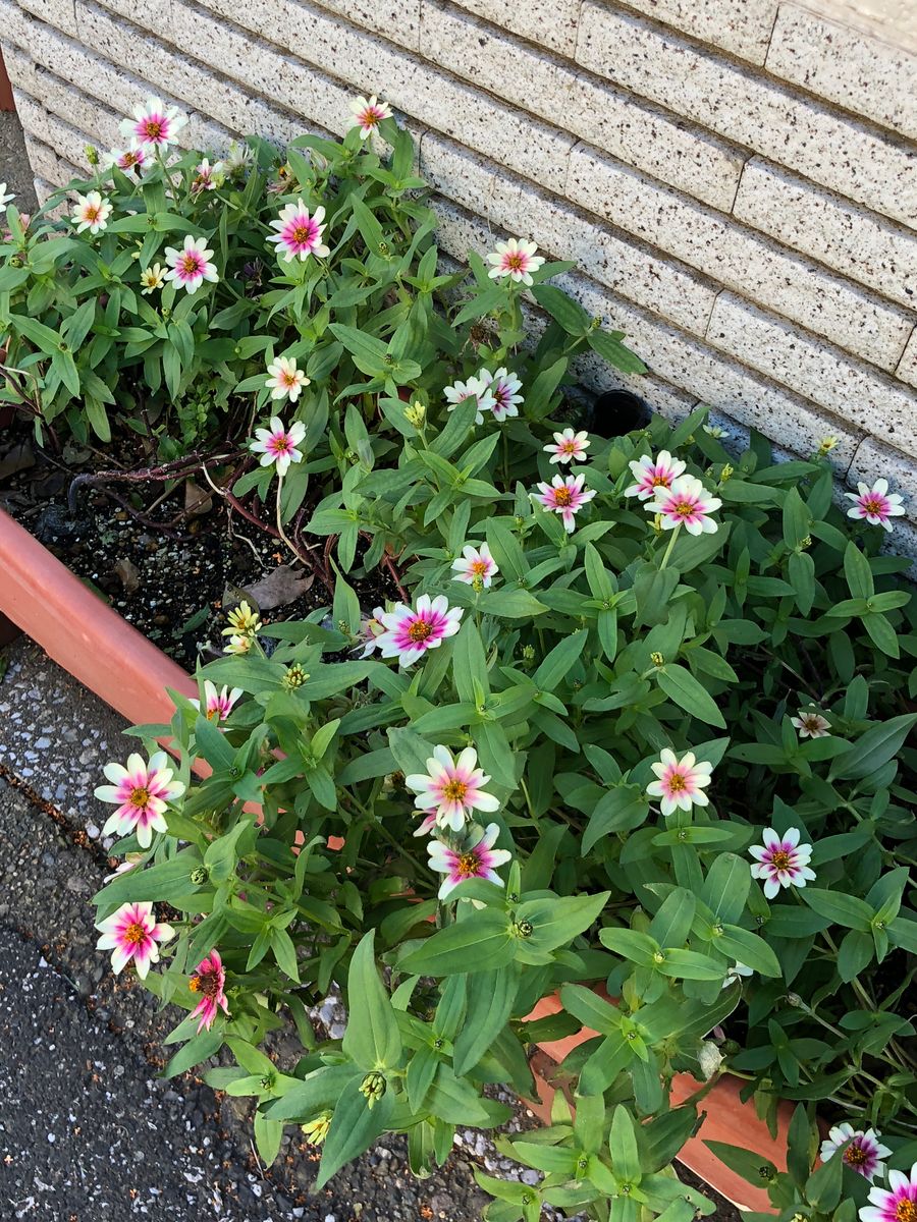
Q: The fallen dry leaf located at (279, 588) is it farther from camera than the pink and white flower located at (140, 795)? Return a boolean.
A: true
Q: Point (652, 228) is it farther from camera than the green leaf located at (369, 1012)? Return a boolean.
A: true
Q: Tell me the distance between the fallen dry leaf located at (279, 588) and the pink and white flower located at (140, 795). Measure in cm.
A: about 34.7 centimetres
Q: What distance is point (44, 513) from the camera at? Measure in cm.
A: about 126.6 centimetres
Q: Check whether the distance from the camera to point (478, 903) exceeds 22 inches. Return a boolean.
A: true
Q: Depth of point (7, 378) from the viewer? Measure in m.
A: about 1.228 metres
